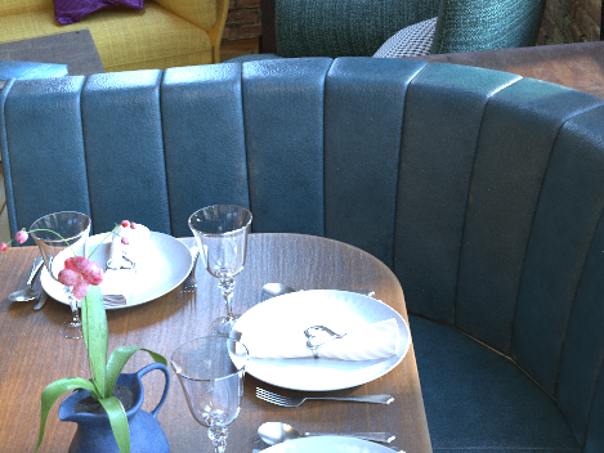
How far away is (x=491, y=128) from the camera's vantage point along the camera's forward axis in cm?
218

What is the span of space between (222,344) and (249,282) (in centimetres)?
49

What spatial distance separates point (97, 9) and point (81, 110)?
1990 mm

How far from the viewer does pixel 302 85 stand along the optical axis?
234 centimetres

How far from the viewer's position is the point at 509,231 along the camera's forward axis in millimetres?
2169

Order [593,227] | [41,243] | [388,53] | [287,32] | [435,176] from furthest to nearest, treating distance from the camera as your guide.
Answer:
[287,32] > [388,53] > [435,176] > [593,227] > [41,243]

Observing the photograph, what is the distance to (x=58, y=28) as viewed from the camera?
4.19 metres

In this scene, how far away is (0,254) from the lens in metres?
2.08

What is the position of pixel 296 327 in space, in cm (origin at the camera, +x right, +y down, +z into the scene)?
(-1, 16, 181)

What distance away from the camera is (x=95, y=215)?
240 centimetres

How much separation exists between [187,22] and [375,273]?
97.0 inches

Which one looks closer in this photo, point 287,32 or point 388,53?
point 388,53

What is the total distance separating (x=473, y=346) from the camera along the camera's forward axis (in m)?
2.27

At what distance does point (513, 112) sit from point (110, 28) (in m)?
2.34

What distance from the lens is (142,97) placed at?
2348mm

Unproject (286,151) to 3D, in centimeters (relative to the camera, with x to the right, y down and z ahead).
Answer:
(-3, -16, 237)

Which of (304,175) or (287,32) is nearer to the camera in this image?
(304,175)

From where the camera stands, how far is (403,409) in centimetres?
162

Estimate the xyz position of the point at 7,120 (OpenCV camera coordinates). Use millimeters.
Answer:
(-626, -226, 2357)

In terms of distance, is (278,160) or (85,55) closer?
(278,160)

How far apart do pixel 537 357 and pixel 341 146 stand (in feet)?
1.83

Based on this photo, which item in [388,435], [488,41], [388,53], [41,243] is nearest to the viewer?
[388,435]

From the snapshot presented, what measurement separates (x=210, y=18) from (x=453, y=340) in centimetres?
219
